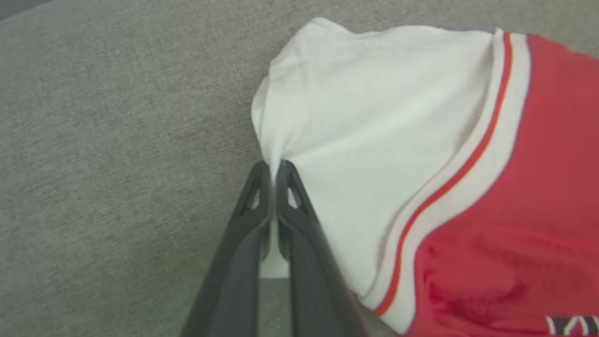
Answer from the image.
> Could you estimate how far the spot at pixel (x=529, y=316) is from the camera? Report lengths in millimetres.
143 mm
> Measure how far the spot at pixel (x=167, y=287) and the spot at pixel (x=481, y=240) are from each other. Report lengths in millimetres.
139 mm
> How far does the spot at pixel (x=312, y=73) sit from the spot at pixel (x=529, y=316)? Report lengths in millimetres.
144 mm
> please estimate depth for the spot at pixel (x=481, y=240)
Report lengths in millimetres.
145 mm
> From the camera, how far is the spot at pixel (x=274, y=50)? Report lengths in millimetres.
149 mm
> which of the spot at pixel (x=167, y=287) and the spot at pixel (x=510, y=24) does the camera see from farther away
the spot at pixel (x=510, y=24)
> Of the spot at pixel (x=582, y=164) and the spot at pixel (x=312, y=73), which sits deeper in the scene?
the spot at pixel (x=582, y=164)
